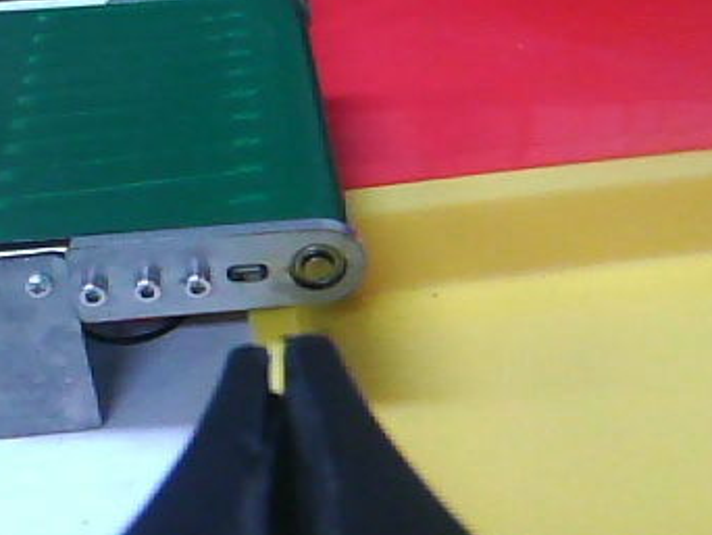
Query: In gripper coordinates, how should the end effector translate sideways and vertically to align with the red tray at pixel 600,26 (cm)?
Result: 15.8 centimeters right / 5.5 centimeters down
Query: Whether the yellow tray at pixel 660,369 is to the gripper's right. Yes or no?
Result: yes
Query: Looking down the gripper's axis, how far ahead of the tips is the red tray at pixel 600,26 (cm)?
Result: around 40.6 centimeters
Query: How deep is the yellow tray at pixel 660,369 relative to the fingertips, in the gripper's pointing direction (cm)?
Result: around 17.8 centimeters
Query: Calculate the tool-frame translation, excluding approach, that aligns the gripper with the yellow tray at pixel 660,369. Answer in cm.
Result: 11.6 centimeters right / 10.7 centimeters down
